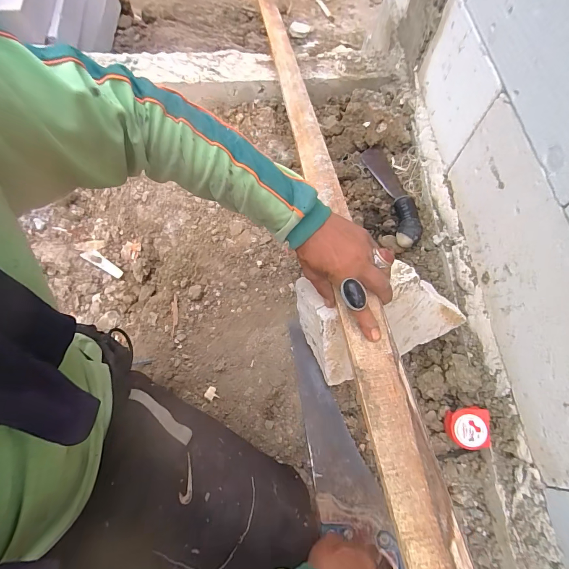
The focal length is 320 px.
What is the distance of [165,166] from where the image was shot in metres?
0.364

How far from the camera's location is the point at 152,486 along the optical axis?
0.390 meters

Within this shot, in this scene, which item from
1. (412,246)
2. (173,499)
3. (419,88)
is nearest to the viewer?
(173,499)

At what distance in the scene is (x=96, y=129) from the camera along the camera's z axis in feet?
0.941

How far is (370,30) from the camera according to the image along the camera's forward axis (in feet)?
5.174

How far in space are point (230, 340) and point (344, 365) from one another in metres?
0.255

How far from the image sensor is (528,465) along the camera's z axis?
48.1 centimetres

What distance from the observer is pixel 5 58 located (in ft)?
0.731

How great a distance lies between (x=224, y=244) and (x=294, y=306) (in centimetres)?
23.8

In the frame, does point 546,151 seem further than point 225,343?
No

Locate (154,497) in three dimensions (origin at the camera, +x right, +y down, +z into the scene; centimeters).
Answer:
(-15.6, 25.6, 38.3)

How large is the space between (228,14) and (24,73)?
1.747 m

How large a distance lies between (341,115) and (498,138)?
0.501 m

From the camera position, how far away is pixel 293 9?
158.2 centimetres

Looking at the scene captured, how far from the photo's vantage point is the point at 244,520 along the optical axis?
414mm

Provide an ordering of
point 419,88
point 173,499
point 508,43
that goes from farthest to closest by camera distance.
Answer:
point 419,88
point 508,43
point 173,499

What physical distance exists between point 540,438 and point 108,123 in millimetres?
669

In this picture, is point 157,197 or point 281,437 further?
point 157,197

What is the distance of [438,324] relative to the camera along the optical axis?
0.563 m

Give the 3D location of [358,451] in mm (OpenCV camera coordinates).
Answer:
(133, 300, 574)

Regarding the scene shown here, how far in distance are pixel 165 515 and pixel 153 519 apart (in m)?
0.013

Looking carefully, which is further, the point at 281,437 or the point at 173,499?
the point at 281,437

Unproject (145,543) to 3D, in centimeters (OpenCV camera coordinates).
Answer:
(-15.8, 29.6, 36.5)
